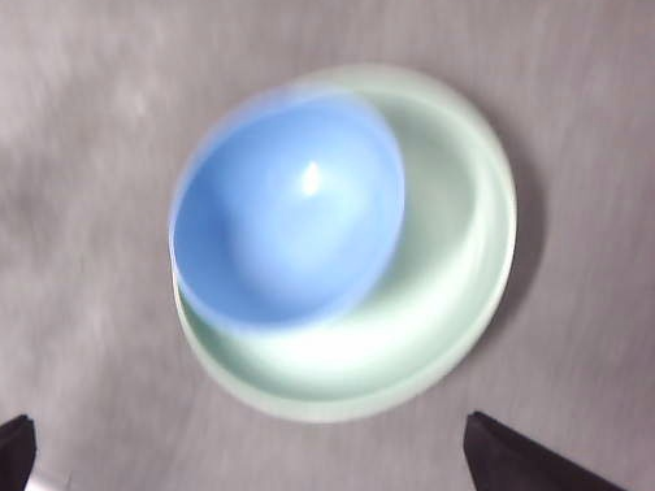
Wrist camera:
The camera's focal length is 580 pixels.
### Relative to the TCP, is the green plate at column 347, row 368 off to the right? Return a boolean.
True

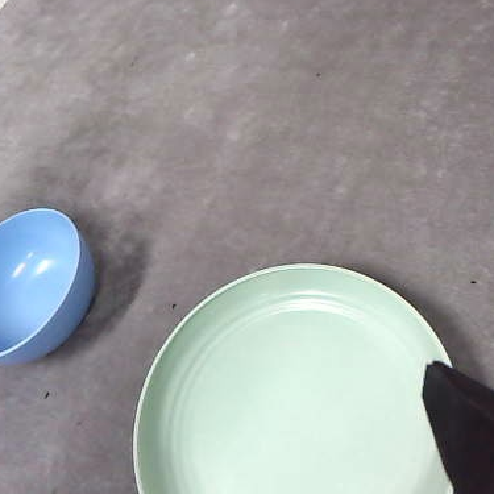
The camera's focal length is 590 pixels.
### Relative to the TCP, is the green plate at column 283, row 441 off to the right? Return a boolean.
True

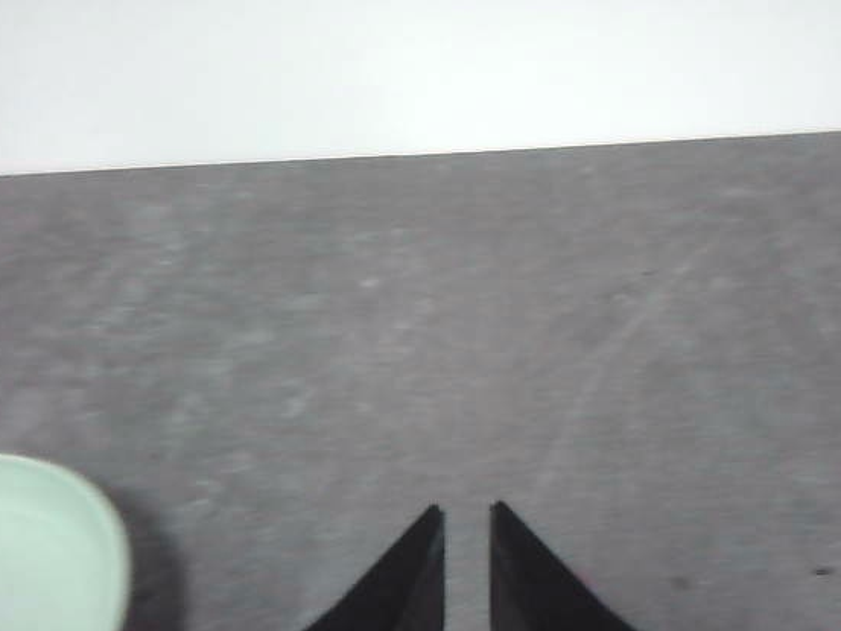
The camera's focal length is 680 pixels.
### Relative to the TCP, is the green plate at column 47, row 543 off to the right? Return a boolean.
False

